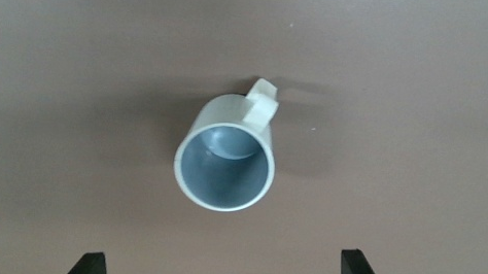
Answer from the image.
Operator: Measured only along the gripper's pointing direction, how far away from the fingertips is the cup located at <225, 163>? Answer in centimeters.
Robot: Around 27.2 centimeters forward.
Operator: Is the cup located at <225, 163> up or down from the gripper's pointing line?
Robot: You'd move down.
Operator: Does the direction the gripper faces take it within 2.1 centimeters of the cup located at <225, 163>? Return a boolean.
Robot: false
